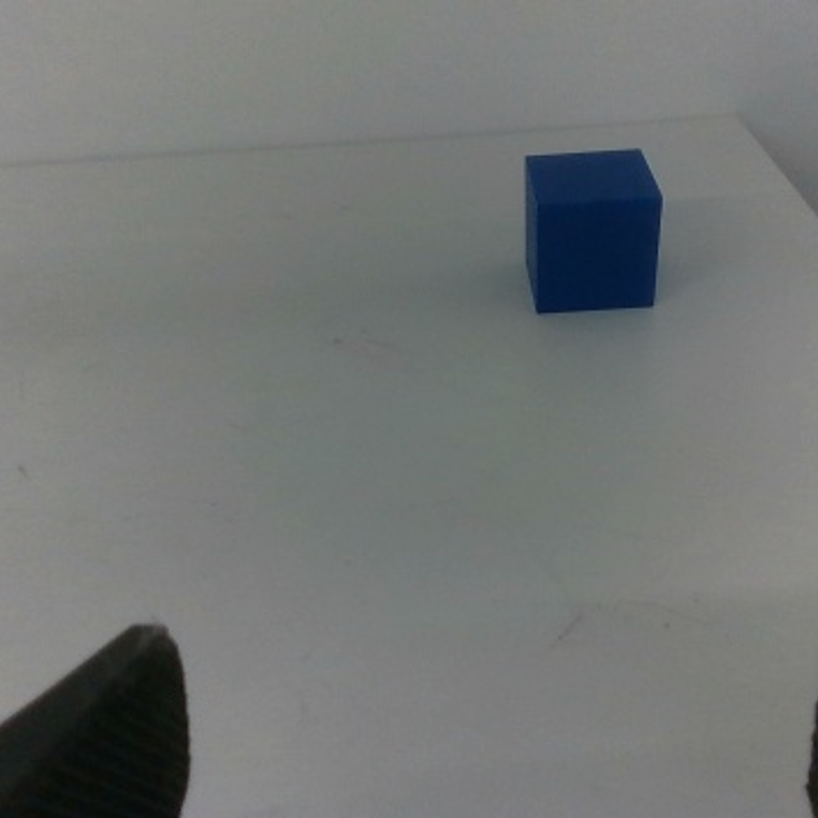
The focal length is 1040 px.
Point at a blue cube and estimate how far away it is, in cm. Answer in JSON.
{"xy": [594, 198], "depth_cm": 42.2}
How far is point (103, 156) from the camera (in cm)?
62.9
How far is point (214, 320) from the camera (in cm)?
46.1
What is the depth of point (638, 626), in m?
0.30
